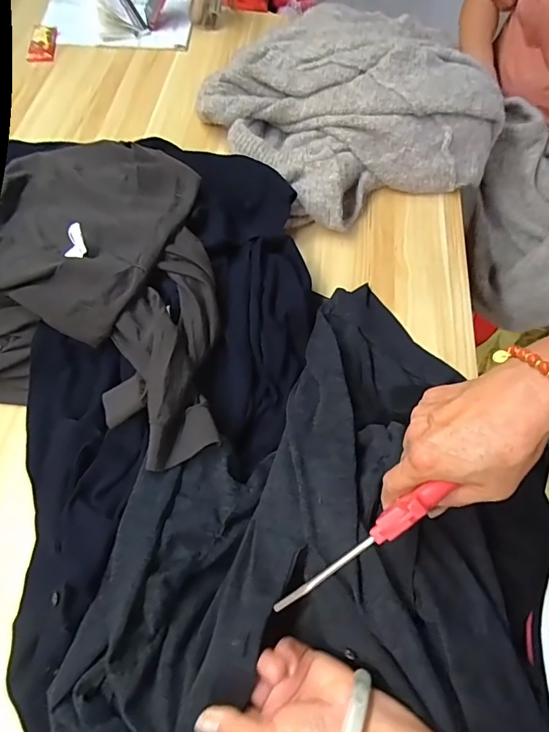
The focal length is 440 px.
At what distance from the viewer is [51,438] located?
0.507m

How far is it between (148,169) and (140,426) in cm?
34.3

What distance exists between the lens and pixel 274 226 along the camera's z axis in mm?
665

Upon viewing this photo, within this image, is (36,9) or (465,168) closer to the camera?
(465,168)

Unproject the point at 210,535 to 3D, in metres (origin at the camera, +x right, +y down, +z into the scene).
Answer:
(-0.064, 0.170, 0.446)

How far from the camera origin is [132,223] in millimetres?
572

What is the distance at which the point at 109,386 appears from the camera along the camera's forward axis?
52.1 cm

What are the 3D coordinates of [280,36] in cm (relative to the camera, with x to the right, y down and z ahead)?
(1.0, -55.6, 75.2)

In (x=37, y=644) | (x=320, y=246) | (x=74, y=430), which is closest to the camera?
(x=37, y=644)

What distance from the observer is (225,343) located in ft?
1.703

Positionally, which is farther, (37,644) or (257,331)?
(257,331)

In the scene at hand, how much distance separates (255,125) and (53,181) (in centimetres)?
33.5

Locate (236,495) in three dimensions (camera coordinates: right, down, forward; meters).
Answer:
(-0.039, 0.134, 0.458)

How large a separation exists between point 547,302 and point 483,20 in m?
0.587

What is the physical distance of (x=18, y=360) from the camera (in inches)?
20.81

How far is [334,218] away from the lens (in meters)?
0.652

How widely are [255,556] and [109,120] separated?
2.523 feet

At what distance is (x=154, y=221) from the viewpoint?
0.572 m

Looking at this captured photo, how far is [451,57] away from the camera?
0.722 metres

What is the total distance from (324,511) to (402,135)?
578 millimetres

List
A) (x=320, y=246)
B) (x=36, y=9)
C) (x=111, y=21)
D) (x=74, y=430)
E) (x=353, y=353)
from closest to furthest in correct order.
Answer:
(x=74, y=430) → (x=353, y=353) → (x=320, y=246) → (x=111, y=21) → (x=36, y=9)

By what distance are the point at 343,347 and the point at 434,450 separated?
274 millimetres

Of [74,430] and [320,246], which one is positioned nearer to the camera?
[74,430]
